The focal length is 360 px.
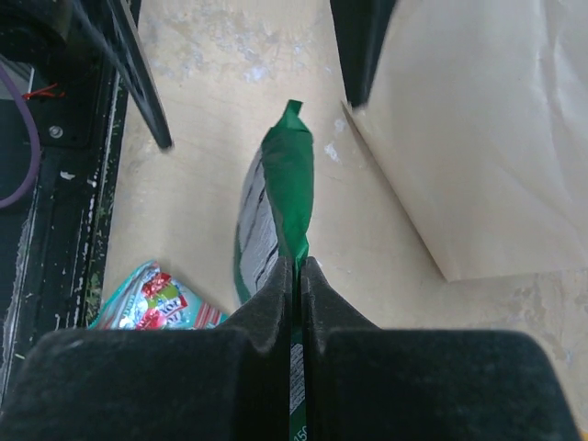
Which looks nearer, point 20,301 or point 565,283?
point 20,301

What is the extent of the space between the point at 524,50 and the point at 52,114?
46.1 cm

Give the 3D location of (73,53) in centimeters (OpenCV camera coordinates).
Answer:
(-23.9, -18.1, 37.6)

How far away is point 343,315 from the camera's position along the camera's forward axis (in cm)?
8.6

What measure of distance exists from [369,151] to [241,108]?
0.17 m

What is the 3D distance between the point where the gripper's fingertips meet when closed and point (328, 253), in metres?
0.28

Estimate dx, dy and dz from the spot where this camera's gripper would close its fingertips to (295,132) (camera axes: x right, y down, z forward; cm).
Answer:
(-0.2, -7.8, 9.4)

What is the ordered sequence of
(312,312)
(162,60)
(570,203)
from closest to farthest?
(312,312) → (570,203) → (162,60)

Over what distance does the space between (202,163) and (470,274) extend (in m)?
0.33

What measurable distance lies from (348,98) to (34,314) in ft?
1.33

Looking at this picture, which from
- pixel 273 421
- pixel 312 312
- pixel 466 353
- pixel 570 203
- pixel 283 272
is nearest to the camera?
pixel 466 353

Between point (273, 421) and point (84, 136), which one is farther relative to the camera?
point (84, 136)

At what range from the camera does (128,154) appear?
419mm

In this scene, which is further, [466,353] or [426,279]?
[426,279]

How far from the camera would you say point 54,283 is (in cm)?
38.9

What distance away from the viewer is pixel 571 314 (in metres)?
0.45

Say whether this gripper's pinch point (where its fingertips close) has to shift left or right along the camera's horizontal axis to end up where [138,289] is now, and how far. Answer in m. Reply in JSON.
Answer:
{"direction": "left", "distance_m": 0.168}

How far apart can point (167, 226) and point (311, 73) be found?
25.9 centimetres

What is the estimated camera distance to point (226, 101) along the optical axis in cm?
43.9

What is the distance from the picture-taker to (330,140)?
446 mm

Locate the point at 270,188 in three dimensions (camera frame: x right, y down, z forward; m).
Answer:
(-0.016, -0.020, 0.200)

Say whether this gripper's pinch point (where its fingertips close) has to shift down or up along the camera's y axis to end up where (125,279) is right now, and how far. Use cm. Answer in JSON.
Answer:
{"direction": "down", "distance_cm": 4.5}

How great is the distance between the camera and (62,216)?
0.40m

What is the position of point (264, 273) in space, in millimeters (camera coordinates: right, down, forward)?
(-18, 24, 182)

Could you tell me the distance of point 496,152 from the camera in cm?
27.5

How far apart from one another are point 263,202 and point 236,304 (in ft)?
0.76

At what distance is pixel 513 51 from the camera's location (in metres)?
0.23
